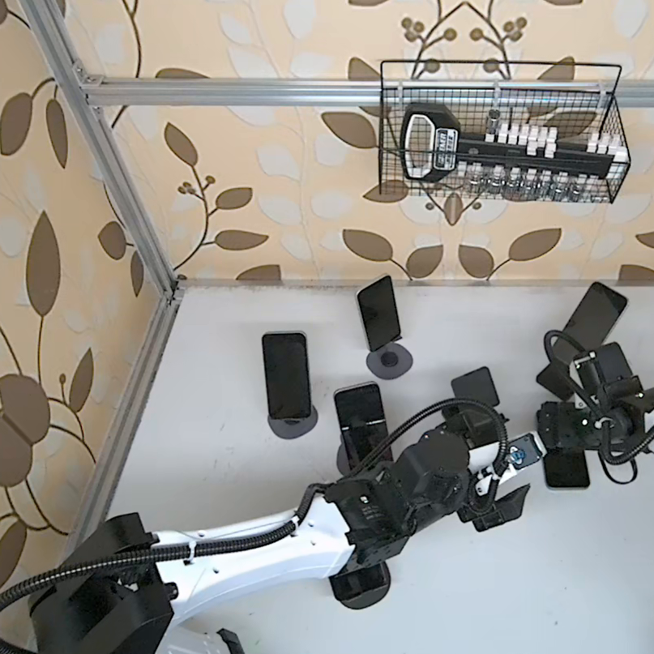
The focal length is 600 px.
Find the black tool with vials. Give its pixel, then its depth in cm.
(433, 143), 85.7 cm
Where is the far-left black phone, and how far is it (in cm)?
(287, 366), 95.3 cm
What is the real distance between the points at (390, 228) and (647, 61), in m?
0.519
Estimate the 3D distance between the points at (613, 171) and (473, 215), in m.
0.325
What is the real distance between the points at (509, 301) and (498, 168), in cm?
38.6
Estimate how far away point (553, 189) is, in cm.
89.8
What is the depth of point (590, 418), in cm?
79.9
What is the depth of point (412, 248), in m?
1.202
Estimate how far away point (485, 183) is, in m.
0.910
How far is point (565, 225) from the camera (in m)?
1.165
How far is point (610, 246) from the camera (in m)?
1.196
